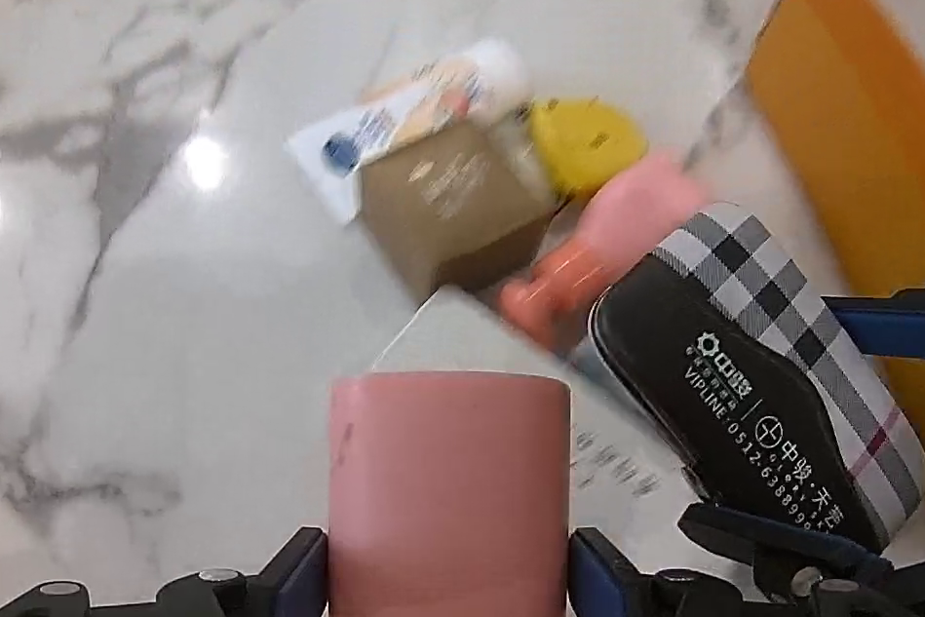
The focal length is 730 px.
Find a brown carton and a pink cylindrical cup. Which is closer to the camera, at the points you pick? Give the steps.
Brown carton: pixel (453, 205), depth ~ 28.0 cm
Pink cylindrical cup: pixel (448, 551), depth ~ 12.7 cm
Comparison: 12.7 < 28.0
Closer to the camera: pink cylindrical cup
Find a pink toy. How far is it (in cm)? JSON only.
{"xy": [609, 239], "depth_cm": 28.6}
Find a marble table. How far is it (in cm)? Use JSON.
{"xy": [83, 268], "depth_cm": 30.9}
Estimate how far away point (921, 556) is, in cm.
28.5
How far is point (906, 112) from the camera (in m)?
0.246
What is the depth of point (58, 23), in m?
0.366
